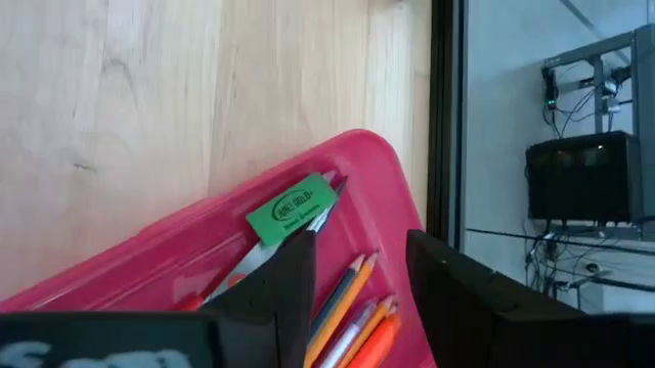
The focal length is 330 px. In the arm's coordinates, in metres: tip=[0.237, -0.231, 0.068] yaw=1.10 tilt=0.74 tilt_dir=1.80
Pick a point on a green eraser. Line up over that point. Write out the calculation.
Green eraser: at (292, 209)
Spot straight below the gripper: (277, 232)
Offset right in the image ≈ 0.008 m
Offset up in the image ≈ 0.012 m
Image right, in the arm's axes = (cos(yaw), sin(yaw)) = (cos(1.10), sin(1.10)) = (0.454, 0.891)
Image up, in the arm's axes = (-sin(yaw), cos(yaw)) = (-0.891, 0.454)
Move = offset right × image right + offset up × image up = 0.008 × (0.454, 0.891) + 0.012 × (-0.891, 0.454) = (-0.007, 0.013) m
New position = tip + move = (0.237, -0.231) + (-0.007, 0.013) = (0.230, -0.218) m
Length of the move = √((-0.007)² + 0.013²) = 0.015 m
Lined up to begin with (within 0.02 m)? 0.015 < 0.02, so yes
